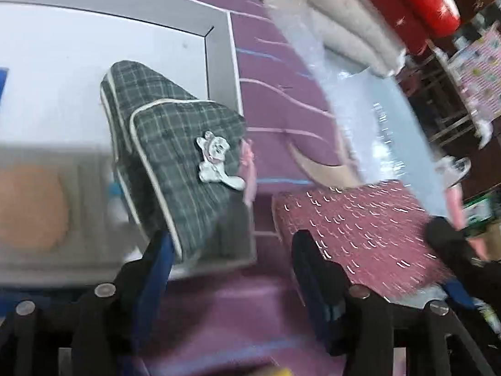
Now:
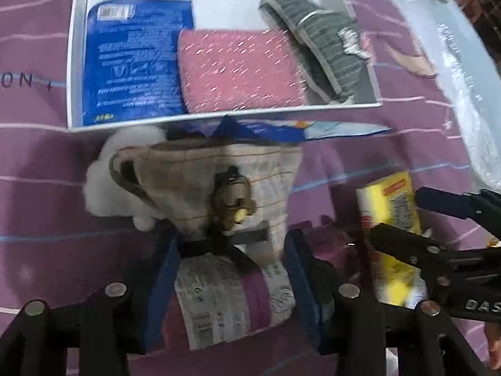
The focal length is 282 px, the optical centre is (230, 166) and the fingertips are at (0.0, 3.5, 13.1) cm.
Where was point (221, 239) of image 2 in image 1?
out of view
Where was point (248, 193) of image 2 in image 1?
out of view
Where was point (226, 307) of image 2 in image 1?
out of view
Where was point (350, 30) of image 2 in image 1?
[220, 137]
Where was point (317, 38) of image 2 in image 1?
[154, 144]
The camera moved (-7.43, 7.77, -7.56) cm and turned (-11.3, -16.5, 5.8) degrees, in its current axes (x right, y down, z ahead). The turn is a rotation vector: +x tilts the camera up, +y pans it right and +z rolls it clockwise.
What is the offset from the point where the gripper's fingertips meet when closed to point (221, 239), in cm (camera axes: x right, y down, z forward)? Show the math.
Match in image 1: out of view, so can't triangulate
Depth by eye ≈ 12.3 cm
Right of the camera = (x - centre x) × depth / focal length = (221 - 230) × 12.3 / 282 = -0.4 cm
Down from the camera = (y - centre y) × depth / focal length = (239 - 166) × 12.3 / 282 = 3.2 cm
From the fingertips = (right, down, depth) - fingertips = (-0.4, 3.2, 12.3) - (0.0, 3.5, 13.1) = (-0.4, -0.3, -0.8) cm
Would the fingertips close on that exact spot? yes
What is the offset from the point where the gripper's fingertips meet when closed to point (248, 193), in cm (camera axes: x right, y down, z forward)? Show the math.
Match in image 1: out of view, so can't triangulate
Depth by eye ≈ 12.4 cm
Right of the camera = (x - centre x) × depth / focal length = (248 - 230) × 12.4 / 282 = 0.8 cm
Down from the camera = (y - centre y) × depth / focal length = (193 - 166) × 12.4 / 282 = 1.2 cm
From the fingertips = (right, down, depth) - fingertips = (0.8, 1.2, 12.4) - (0.0, 3.5, 13.1) = (0.8, -2.3, -0.7) cm
Would the fingertips close on that exact spot? no
